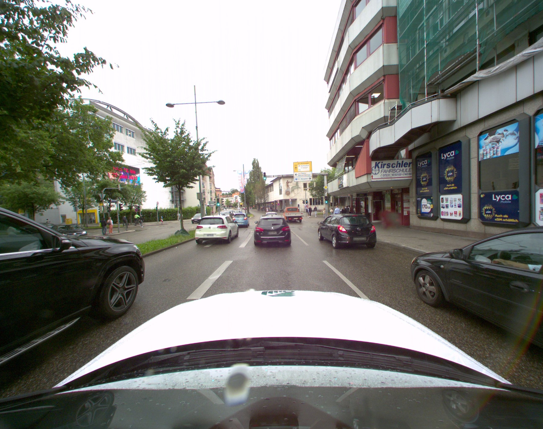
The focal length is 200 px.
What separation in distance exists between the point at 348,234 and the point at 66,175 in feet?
113

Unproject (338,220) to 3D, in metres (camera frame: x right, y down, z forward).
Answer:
(2.54, 0.29, 8.12)

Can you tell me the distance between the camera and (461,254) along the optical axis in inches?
110

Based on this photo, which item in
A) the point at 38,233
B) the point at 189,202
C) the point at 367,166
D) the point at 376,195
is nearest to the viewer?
the point at 38,233

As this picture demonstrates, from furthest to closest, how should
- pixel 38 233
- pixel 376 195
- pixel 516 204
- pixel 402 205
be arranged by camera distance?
pixel 376 195, pixel 402 205, pixel 516 204, pixel 38 233

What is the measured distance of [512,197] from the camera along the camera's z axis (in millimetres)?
7197

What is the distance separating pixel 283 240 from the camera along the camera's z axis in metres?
8.94

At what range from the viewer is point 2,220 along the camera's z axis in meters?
2.00

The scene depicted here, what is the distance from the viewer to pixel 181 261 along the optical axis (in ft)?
21.8

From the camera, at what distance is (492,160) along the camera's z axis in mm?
8468

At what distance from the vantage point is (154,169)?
11.9 metres

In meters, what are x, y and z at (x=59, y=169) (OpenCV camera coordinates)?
(-22.46, -4.52, 21.13)

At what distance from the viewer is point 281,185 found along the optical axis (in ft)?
185

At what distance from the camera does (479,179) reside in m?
8.35

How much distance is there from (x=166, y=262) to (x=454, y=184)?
1270cm

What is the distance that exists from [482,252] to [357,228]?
16.9ft

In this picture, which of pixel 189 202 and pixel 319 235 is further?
pixel 189 202

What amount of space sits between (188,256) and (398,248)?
816cm

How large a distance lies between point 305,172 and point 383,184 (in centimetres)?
1066

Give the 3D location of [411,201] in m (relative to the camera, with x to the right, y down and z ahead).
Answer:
(8.92, -0.76, 13.33)

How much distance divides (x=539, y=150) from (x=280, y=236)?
909 centimetres

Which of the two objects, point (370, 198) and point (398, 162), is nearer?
point (398, 162)

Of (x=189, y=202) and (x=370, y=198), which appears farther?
(x=189, y=202)
